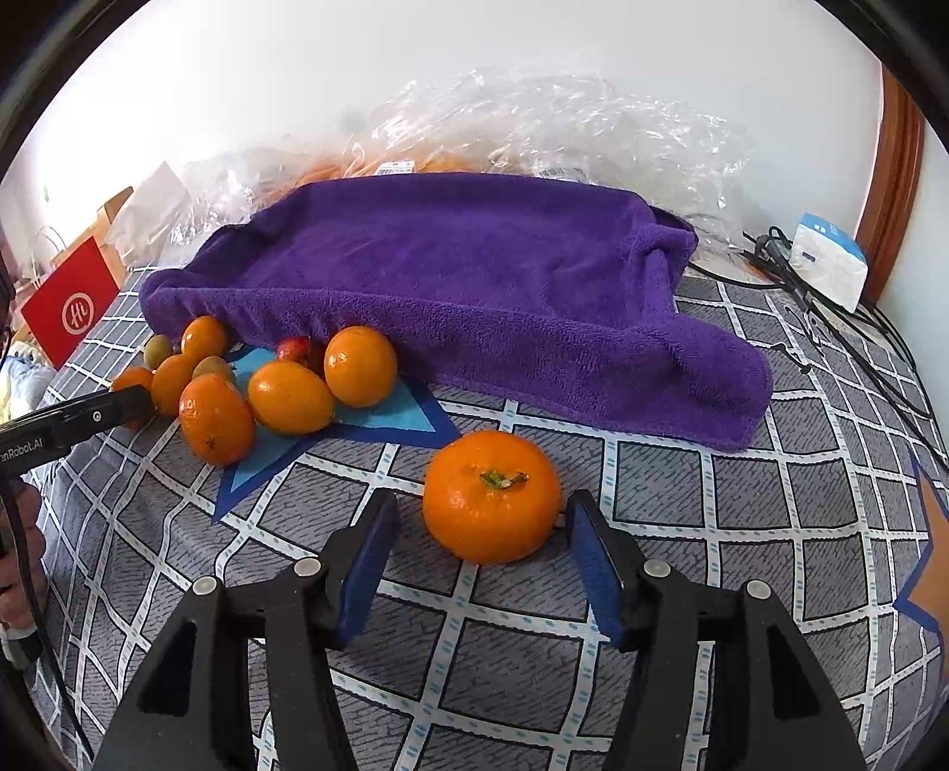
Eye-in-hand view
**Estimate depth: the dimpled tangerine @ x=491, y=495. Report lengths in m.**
The dimpled tangerine @ x=491, y=495 sits about 0.096 metres away.

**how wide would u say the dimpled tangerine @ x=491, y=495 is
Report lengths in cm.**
4.1 centimetres

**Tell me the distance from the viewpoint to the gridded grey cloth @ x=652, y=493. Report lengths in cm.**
12.3 centimetres from the camera.

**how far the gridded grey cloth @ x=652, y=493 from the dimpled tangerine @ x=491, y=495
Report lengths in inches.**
The distance is about 2.6 inches.

